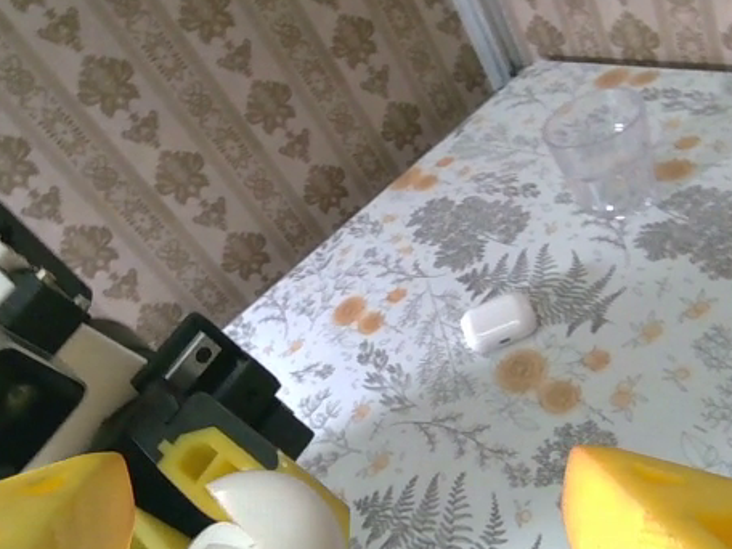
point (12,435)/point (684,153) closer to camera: Point (12,435)
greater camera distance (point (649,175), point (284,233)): Point (284,233)
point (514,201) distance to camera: 65.0cm
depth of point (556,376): 47.5cm
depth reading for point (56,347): 18.3cm
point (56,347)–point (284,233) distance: 66.8cm
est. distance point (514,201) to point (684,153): 16.1cm
